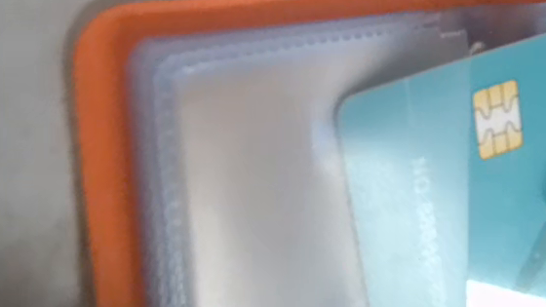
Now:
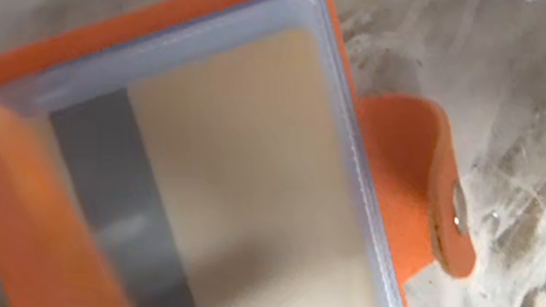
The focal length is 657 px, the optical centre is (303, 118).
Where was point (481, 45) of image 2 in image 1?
out of view
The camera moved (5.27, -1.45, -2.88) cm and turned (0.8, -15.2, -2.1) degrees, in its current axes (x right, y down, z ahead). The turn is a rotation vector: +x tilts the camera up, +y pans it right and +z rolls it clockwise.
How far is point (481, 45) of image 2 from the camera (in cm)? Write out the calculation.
Match in image 1: out of view, so can't triangulate
Estimated depth ≈ 15.4 cm
